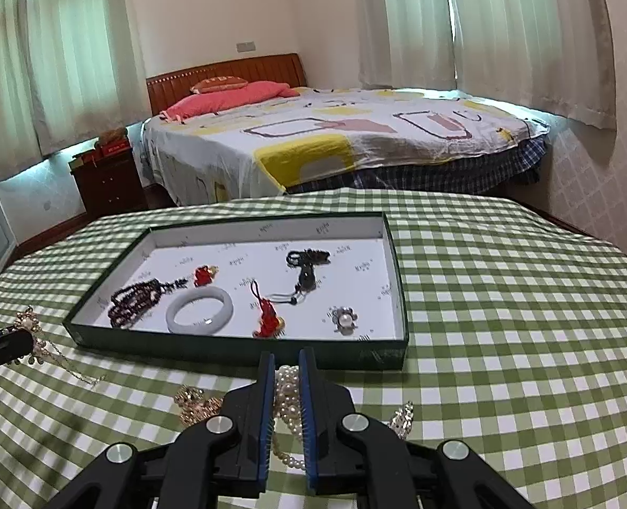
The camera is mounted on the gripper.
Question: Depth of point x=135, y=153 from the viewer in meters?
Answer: 2.14 meters.

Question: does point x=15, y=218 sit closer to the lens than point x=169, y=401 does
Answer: No.

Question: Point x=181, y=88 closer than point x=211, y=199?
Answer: No.

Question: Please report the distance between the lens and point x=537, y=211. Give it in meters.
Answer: 1.41 meters.

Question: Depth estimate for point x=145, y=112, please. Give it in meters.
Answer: 2.04 meters.

